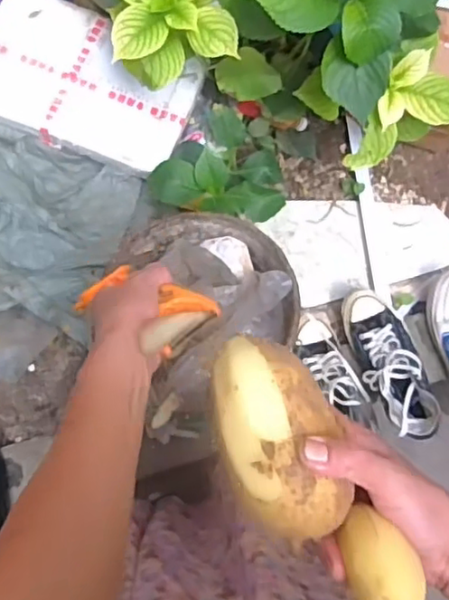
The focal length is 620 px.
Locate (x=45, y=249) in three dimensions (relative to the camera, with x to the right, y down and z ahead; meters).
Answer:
(-0.336, -0.097, 1.133)

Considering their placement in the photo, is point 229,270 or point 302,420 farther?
point 229,270

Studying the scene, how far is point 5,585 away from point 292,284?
0.59 metres

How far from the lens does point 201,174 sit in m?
1.05

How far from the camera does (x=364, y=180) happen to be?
1239 millimetres

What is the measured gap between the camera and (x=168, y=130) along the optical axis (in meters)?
1.16

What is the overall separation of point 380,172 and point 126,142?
1.744 feet

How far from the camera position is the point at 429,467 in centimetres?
133.3

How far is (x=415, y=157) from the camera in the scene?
1301mm

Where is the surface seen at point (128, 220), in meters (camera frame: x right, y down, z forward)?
(-0.186, -0.156, 1.174)

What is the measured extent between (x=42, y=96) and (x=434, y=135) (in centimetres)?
79.6

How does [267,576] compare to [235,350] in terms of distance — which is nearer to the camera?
[235,350]

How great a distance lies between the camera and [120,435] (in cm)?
42.6

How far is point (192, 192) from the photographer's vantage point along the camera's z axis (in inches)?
41.91

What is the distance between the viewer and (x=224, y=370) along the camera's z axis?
429 mm

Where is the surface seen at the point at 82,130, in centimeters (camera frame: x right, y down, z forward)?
(-27.1, -32.3, 113.1)

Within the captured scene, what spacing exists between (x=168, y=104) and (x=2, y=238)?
1.347ft

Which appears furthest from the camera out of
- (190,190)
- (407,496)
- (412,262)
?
(412,262)

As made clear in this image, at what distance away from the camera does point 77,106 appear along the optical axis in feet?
3.69

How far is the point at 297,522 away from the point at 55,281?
0.80 m

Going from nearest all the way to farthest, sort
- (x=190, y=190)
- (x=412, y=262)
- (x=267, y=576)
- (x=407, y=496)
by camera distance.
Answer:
1. (x=407, y=496)
2. (x=267, y=576)
3. (x=190, y=190)
4. (x=412, y=262)

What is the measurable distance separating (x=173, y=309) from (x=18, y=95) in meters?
0.80

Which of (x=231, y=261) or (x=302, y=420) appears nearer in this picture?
(x=302, y=420)
